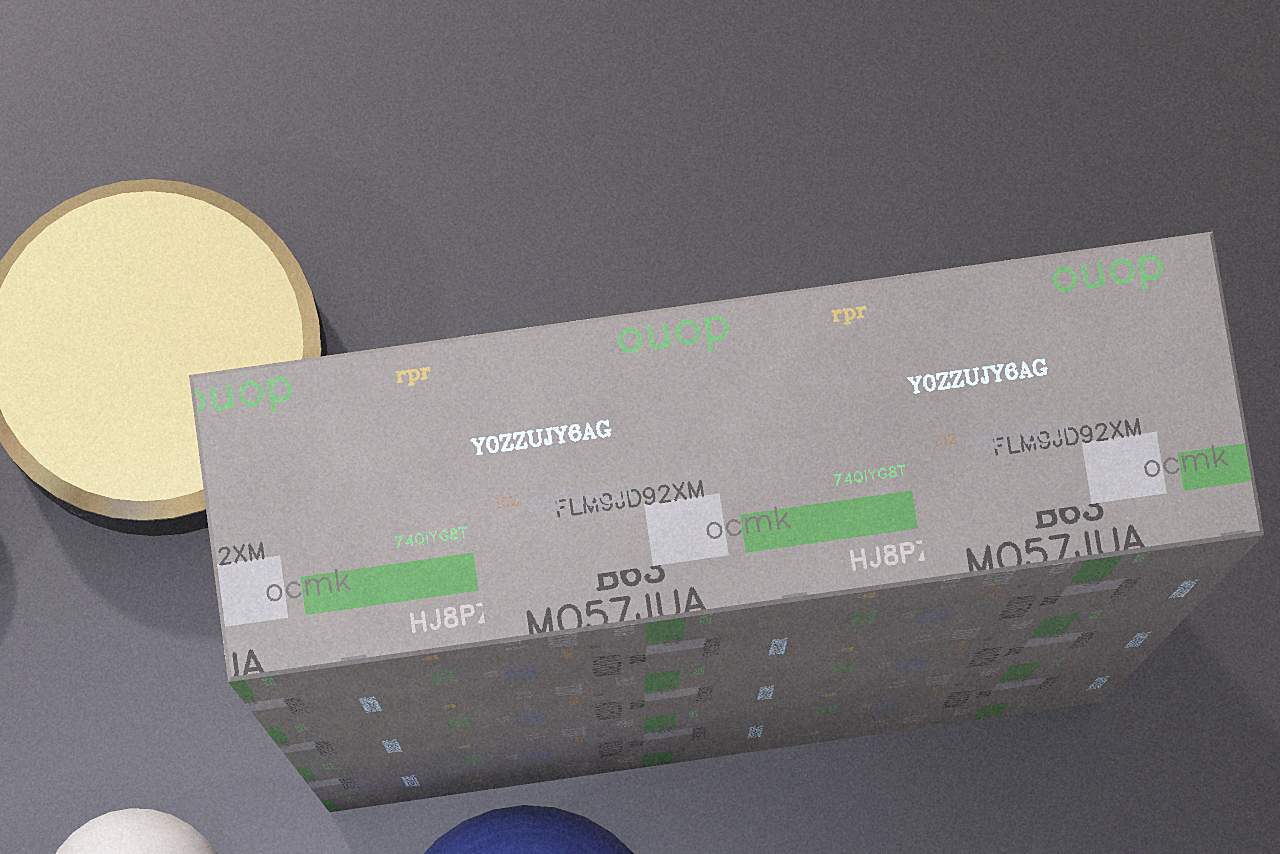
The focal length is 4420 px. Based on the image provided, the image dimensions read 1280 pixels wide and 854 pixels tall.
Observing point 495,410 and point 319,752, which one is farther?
point 319,752

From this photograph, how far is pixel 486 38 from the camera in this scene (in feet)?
3.701

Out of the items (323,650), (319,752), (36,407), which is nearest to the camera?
(323,650)

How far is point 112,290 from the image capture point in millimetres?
1081

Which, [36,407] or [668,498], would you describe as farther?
[36,407]

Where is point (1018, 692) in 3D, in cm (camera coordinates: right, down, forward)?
(8.9, 6.3, 104.5)

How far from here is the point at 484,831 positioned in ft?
3.416

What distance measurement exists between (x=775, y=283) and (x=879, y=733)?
11.7 centimetres

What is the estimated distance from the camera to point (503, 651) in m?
0.831

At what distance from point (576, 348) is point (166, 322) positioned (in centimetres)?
27.3

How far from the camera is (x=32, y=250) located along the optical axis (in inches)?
42.61

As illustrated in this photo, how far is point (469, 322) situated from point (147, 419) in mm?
90

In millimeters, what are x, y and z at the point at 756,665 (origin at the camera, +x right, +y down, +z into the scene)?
(24, 49, 913)

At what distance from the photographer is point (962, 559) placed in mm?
821

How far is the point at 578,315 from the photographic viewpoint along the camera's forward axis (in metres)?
1.116

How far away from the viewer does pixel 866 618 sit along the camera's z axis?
2.825ft

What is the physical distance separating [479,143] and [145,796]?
0.185m
